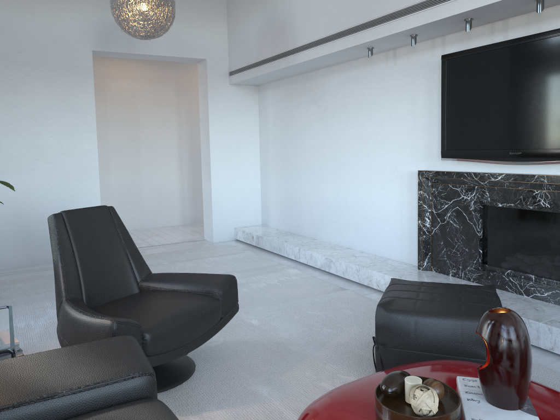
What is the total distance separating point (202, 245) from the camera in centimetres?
566

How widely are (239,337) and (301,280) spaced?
4.18 ft

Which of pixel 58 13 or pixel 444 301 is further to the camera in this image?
pixel 58 13

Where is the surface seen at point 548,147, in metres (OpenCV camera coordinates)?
(1.52, -0.24, 2.75)

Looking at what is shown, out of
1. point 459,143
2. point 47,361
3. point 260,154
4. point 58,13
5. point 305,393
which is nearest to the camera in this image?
point 47,361

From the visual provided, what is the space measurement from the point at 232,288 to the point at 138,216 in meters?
4.78

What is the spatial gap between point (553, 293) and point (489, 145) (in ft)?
3.17

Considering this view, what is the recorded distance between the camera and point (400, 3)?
10.8 feet

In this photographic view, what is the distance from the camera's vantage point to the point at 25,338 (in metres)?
2.91

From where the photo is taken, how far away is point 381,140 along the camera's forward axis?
4119 mm

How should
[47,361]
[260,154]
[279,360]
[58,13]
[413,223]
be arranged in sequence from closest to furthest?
[47,361] < [279,360] < [413,223] < [58,13] < [260,154]

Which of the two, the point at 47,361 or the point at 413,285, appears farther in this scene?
the point at 413,285

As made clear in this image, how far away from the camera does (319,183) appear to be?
16.3 ft

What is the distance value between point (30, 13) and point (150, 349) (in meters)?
4.06

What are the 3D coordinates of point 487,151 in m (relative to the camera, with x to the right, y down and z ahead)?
(1.32, -0.25, 3.09)

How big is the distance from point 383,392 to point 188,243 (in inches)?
183

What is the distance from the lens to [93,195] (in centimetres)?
513

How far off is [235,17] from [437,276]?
3.68 metres

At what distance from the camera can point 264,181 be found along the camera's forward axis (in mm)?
6019

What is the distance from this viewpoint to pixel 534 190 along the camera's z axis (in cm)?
293

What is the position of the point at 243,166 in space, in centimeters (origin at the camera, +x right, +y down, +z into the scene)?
(-46, -30, 598)

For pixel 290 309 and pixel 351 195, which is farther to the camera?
pixel 351 195

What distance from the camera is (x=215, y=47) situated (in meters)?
5.70
